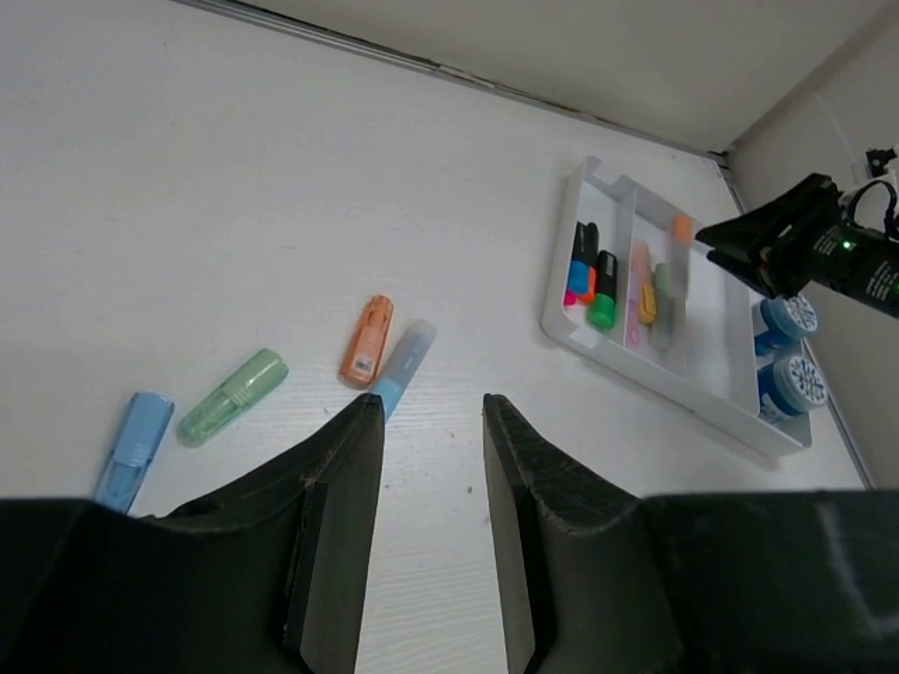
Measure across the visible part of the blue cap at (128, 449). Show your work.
Physical size ≈ 2.5 cm
Endpoints: (113, 443), (152, 459)
Size in the image = √((152 − 113)² + (459 − 443)²) = 42 px
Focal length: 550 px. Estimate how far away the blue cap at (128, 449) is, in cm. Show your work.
Depth = focal length × physical size / size in the image = 550 × 2.5 / 42 = 32.7 cm
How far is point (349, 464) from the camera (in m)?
0.101
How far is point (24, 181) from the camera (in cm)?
38.7
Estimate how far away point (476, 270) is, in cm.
54.5
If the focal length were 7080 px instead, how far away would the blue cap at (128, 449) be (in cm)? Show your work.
Depth = focal length × physical size / size in the image = 7080 × 2.5 / 42 = 421.4 cm
